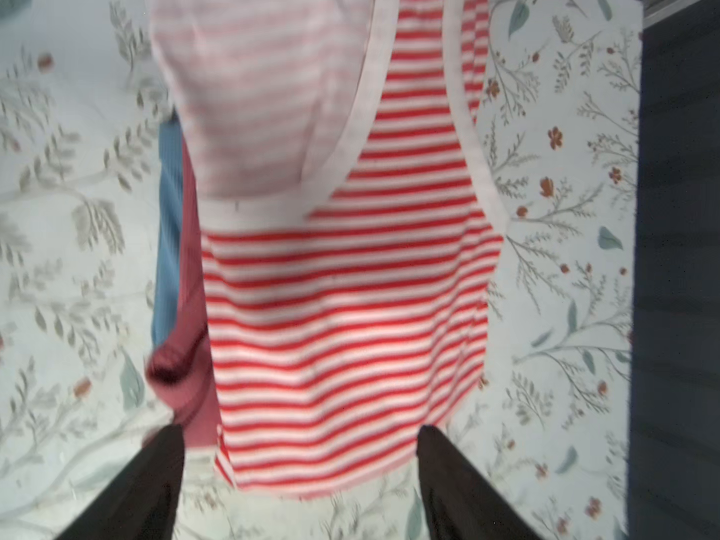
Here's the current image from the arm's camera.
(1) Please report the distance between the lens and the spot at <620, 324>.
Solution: The depth is 13.7 inches.
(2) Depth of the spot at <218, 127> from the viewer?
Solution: The depth is 5.4 inches.
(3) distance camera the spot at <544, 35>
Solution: Roughly 11.7 inches from the viewpoint.
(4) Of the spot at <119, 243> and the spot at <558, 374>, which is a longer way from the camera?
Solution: the spot at <558, 374>
